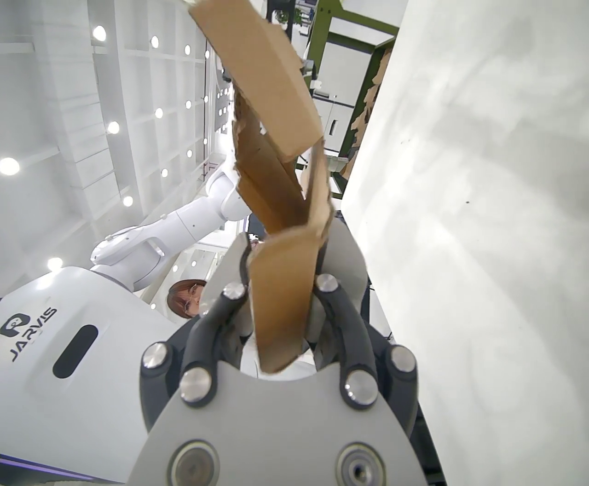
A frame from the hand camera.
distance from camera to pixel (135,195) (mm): 4515
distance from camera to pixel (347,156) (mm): 1143
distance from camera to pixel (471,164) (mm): 239
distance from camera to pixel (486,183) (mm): 218
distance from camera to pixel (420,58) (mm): 351
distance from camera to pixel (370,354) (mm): 65
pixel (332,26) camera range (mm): 733
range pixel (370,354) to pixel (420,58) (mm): 489
